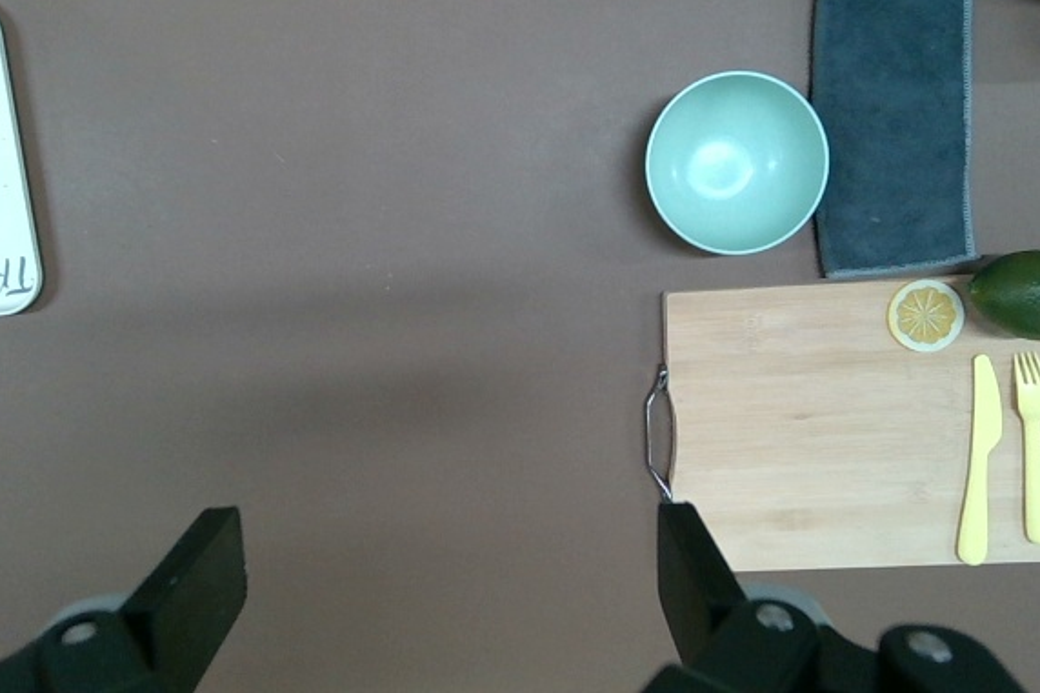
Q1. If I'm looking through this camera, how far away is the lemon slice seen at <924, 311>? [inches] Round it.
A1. ~22 inches

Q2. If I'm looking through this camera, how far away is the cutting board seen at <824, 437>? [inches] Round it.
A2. ~22 inches

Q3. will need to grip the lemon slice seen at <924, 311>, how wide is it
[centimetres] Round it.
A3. ~6 centimetres

